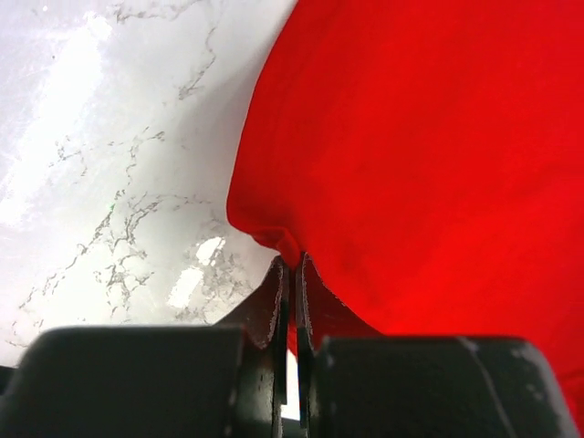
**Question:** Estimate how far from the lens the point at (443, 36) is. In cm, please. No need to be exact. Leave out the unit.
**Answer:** 16

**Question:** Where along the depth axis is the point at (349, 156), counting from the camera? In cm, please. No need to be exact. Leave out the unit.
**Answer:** 17

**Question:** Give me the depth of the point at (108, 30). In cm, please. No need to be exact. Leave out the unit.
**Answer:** 12

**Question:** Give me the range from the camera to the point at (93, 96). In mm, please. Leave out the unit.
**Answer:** 128

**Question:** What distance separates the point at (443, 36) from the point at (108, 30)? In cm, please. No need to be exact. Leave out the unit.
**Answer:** 14

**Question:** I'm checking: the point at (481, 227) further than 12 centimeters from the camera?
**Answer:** Yes.

